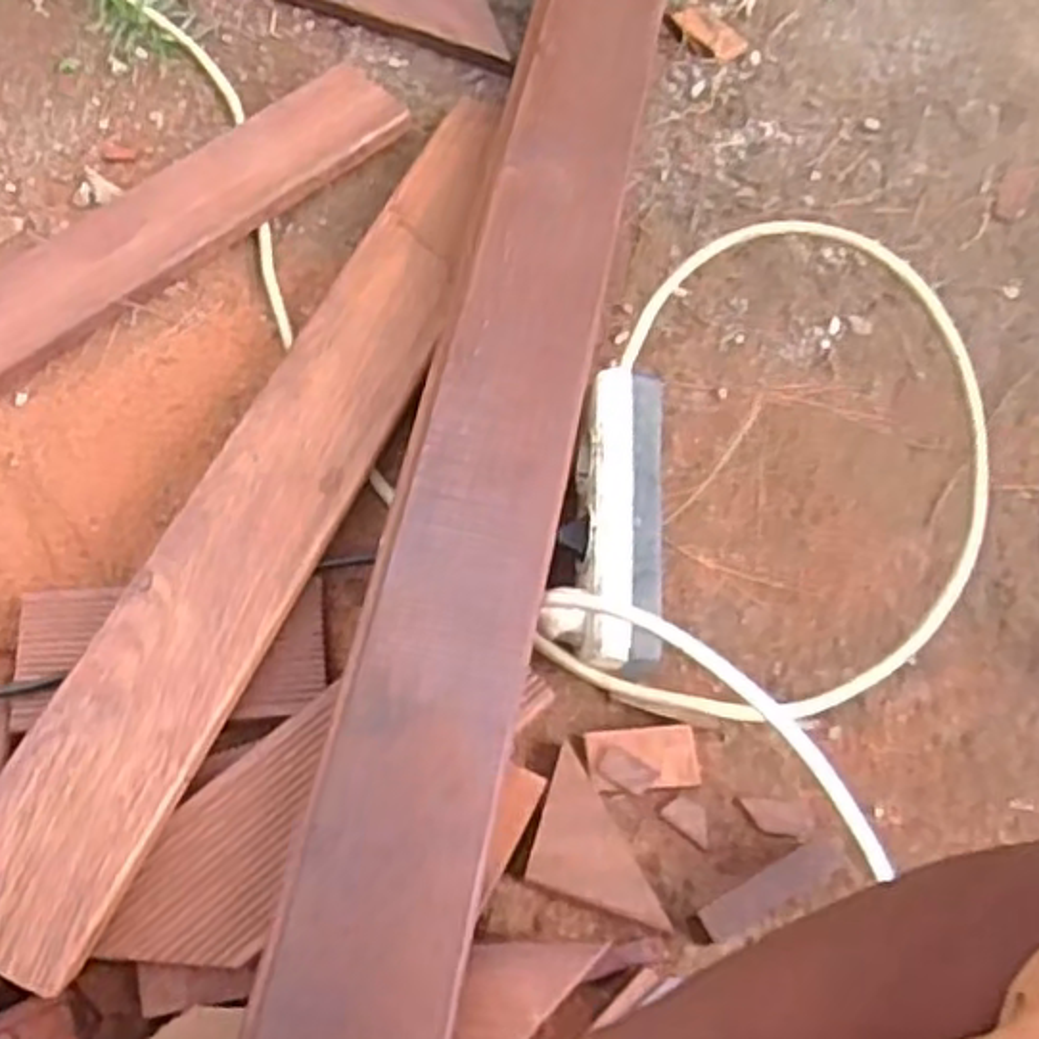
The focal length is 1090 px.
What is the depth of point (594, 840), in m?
0.60
